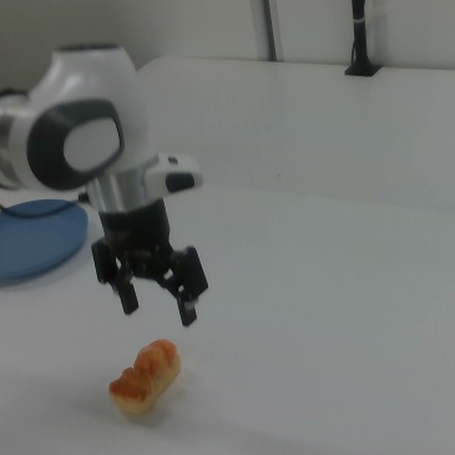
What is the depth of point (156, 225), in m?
0.863
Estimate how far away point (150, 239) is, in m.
0.861
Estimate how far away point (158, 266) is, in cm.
88.5
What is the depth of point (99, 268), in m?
0.940
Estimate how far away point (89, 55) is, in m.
0.756
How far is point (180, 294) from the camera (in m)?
0.891
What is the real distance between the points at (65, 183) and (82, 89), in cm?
9.7
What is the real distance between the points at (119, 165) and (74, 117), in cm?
9.5
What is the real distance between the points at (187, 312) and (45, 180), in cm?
26.3
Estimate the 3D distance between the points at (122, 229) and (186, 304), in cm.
12.3
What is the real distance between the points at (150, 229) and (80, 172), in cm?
14.5
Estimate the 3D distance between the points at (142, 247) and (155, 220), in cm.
3.4
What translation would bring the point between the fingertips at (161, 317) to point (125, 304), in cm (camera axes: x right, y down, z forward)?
-4.6, -1.5, 0.5
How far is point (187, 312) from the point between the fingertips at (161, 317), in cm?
5.6
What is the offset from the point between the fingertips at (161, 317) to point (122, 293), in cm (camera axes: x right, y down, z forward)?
-4.8, -3.0, -0.2
